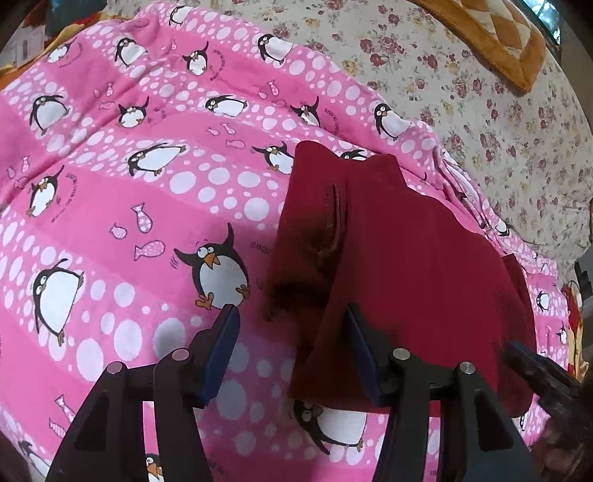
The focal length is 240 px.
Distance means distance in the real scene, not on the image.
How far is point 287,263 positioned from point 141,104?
0.27m

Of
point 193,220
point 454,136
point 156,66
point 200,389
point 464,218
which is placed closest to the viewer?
point 200,389

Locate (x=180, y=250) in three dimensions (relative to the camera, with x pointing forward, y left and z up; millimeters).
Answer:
(136, 73, -5)

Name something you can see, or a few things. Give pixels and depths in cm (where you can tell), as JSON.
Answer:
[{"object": "orange-edged quilt", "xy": [485, 29]}, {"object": "pink blanket", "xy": [102, 220], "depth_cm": 12.3}, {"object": "garment", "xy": [400, 259]}]

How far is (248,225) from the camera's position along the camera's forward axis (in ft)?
0.54

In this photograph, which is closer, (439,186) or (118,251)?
(118,251)

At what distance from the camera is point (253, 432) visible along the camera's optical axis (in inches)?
3.69

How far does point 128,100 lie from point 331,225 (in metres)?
0.29

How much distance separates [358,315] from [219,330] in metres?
0.06

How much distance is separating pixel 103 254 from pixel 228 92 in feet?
0.89

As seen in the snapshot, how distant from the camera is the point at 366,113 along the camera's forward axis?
0.27 metres

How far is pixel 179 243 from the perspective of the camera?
139mm

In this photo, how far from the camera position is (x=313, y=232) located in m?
0.14

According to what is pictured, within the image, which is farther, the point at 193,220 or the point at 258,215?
the point at 258,215

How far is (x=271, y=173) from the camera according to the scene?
20.8 cm

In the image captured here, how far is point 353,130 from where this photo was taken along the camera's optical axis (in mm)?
291

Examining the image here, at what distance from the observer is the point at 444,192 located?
327mm

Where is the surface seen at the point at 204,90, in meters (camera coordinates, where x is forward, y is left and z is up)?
(0.259, 0.125, 0.209)
